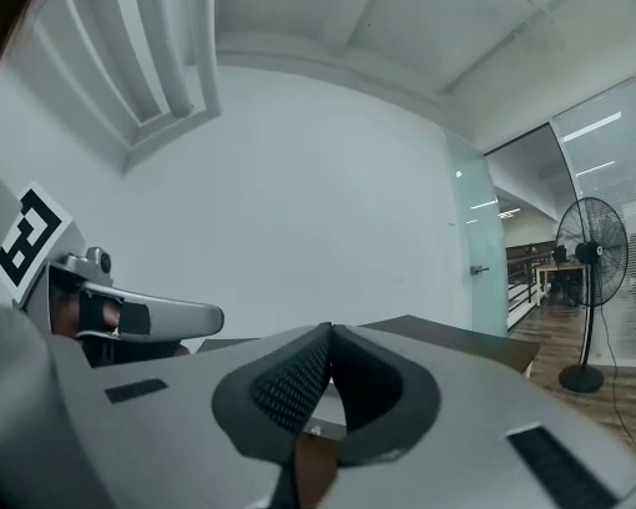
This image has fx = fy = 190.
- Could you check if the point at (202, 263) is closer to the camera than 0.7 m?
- No
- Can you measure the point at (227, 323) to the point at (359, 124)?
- Approx. 1.62 m
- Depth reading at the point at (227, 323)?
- Approx. 0.94 m
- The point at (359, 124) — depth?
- Approx. 1.24 m
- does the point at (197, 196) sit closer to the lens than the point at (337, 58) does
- Yes
